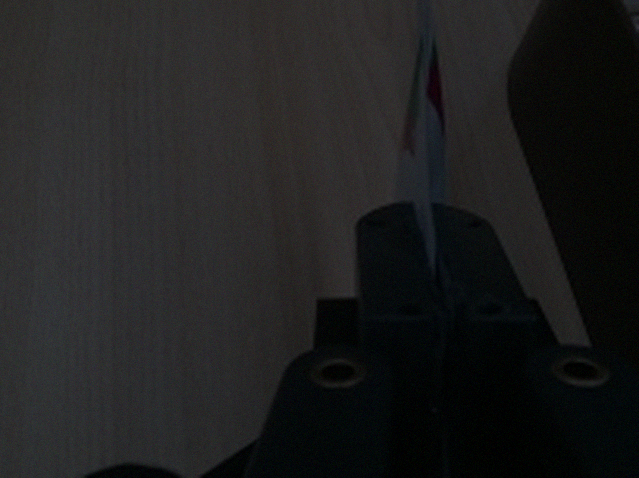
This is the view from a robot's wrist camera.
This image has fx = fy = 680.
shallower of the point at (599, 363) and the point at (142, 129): The point at (599, 363)
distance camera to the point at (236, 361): 169 millimeters
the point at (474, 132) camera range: 208 millimeters
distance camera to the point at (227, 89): 206 millimeters
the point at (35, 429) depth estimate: 158 millimeters
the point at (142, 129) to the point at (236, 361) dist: 73 millimeters
